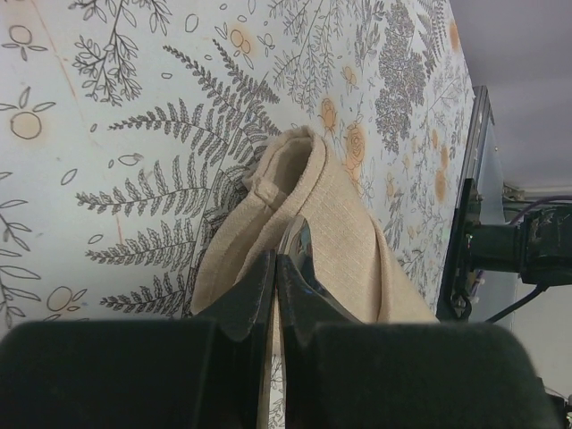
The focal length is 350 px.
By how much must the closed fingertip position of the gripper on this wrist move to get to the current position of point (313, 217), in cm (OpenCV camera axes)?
(1.9, -1.8, 3.2)

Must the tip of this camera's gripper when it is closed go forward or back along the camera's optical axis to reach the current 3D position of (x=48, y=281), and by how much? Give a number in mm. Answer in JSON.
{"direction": "back", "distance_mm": 38}

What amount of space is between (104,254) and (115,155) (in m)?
0.036

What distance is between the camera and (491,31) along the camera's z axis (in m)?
0.500

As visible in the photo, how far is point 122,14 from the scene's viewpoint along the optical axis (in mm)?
130

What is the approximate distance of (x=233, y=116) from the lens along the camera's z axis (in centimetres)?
17.2

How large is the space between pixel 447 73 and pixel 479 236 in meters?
0.214

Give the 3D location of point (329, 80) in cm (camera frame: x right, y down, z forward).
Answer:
(3.4, -9.2, 23.5)

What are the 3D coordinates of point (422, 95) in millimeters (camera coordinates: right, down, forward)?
(153, -131, 371)

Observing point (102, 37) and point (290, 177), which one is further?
point (290, 177)

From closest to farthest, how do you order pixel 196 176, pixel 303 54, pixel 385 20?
pixel 196 176, pixel 303 54, pixel 385 20

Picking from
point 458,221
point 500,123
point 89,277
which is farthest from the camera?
point 500,123

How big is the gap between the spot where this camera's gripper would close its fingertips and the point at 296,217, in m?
0.027

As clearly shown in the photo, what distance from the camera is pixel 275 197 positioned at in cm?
17.3

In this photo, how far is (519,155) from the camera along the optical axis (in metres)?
0.675

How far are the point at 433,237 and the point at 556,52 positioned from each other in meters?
0.367

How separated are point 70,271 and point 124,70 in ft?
0.248

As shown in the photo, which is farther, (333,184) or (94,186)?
(333,184)

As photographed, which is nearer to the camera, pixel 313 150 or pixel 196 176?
pixel 196 176

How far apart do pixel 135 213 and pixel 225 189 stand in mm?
46

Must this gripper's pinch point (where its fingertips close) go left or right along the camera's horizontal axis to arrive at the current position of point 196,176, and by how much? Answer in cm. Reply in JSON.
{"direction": "left", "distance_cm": 3.5}

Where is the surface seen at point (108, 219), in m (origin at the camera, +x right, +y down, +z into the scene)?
(-0.062, 0.001, 0.126)

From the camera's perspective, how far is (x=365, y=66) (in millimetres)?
274

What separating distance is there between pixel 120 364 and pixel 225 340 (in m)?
0.012

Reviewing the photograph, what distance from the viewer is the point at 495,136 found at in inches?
26.05

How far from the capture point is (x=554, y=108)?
574 mm

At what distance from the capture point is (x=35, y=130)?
0.358 ft
